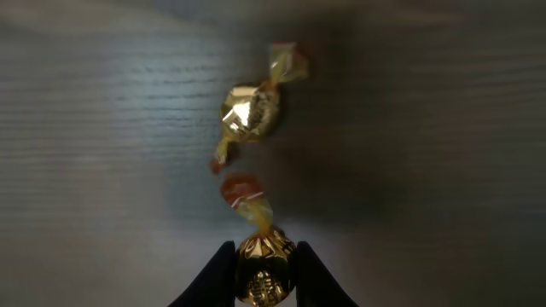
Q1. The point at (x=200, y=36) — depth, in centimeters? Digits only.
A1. 11.3

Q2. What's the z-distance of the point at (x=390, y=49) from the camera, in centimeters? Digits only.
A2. 11.5

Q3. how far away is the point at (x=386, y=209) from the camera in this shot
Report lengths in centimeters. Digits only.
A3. 13.3

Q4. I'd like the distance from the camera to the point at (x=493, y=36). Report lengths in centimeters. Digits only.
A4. 11.4

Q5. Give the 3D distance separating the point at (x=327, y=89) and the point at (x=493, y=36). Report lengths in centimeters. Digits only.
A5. 7.1

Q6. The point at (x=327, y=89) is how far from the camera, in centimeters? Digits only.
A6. 11.9

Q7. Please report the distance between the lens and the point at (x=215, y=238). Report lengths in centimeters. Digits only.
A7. 13.6

